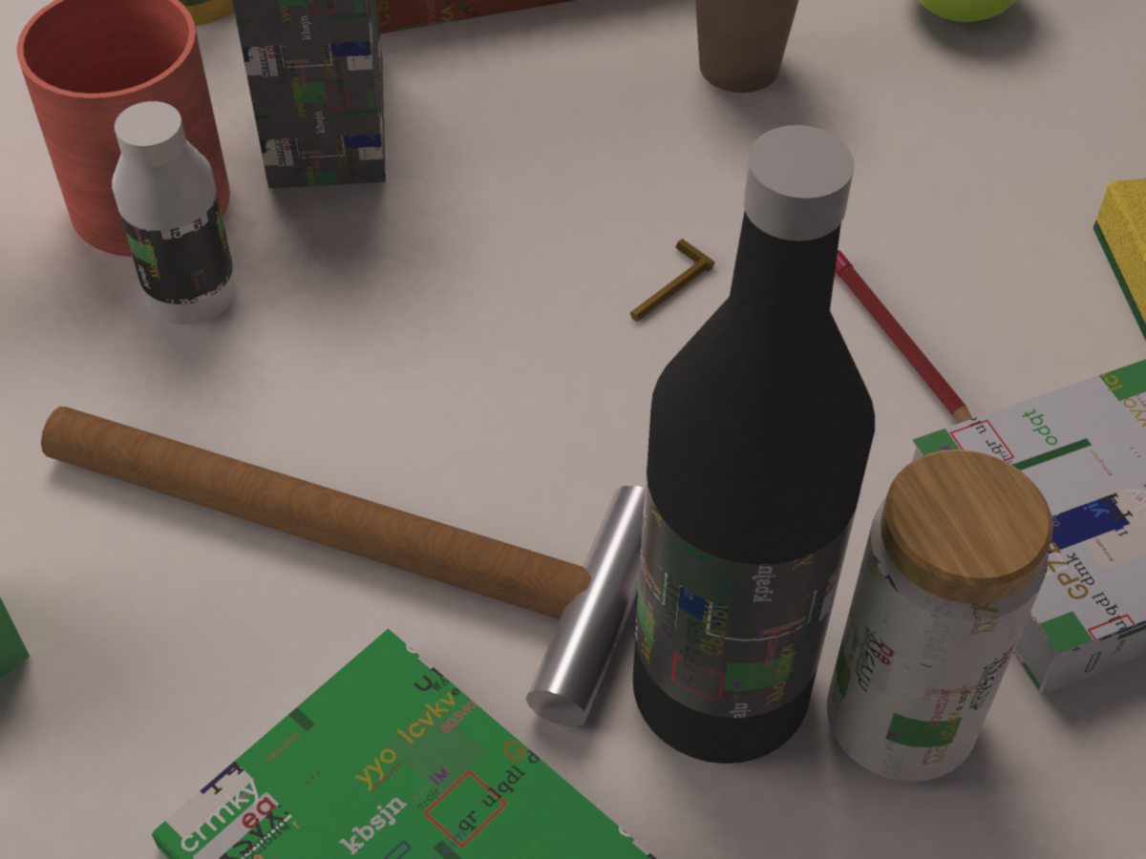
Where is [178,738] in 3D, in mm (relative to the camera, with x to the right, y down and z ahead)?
(-164, 129, 694)

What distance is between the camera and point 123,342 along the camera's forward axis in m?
0.827

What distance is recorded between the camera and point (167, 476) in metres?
0.751

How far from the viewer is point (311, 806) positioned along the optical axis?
661 mm

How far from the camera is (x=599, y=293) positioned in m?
0.849

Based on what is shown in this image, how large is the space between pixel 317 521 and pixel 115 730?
0.122 meters

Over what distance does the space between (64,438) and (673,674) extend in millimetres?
308

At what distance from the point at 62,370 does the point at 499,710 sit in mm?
287

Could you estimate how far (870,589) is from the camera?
60.5 centimetres

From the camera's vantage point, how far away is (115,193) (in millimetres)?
780

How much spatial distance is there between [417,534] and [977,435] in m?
0.255

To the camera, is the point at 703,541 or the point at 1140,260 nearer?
the point at 703,541

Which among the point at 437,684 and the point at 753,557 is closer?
the point at 753,557

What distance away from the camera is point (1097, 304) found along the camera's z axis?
84.6 centimetres

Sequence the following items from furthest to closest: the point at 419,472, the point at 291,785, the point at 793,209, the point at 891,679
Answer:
the point at 419,472 → the point at 291,785 → the point at 891,679 → the point at 793,209

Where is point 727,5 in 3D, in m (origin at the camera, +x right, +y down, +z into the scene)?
(0.082, -0.227, 0.890)

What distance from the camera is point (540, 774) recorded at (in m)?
0.670
